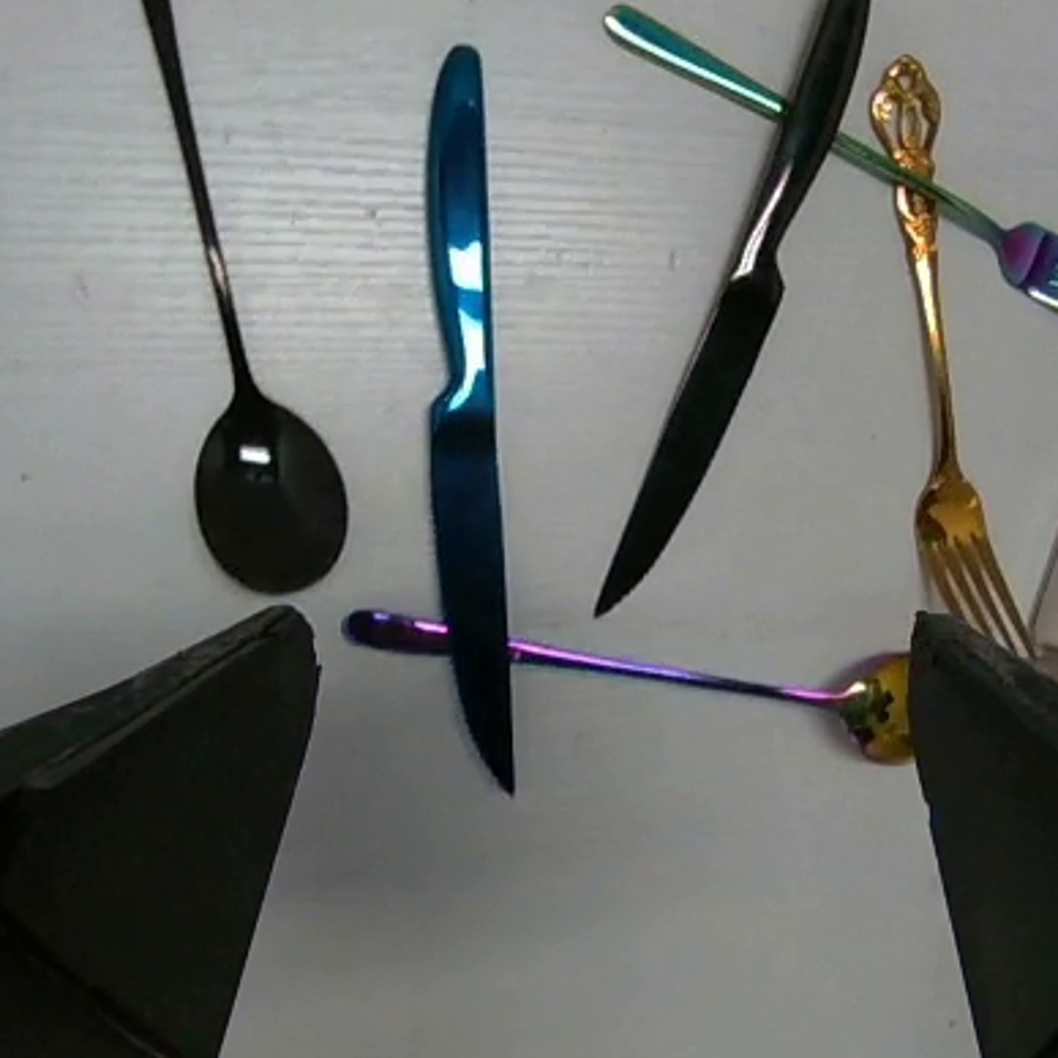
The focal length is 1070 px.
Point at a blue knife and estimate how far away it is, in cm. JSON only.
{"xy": [462, 415], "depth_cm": 31.0}
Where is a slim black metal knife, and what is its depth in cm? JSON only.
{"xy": [729, 347], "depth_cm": 33.4}
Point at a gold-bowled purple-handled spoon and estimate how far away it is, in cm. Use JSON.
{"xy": [868, 702], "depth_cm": 35.1}
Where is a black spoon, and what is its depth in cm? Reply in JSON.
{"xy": [268, 484], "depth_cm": 28.7}
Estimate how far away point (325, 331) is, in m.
0.301
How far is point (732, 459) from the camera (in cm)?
34.2
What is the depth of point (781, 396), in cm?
34.6
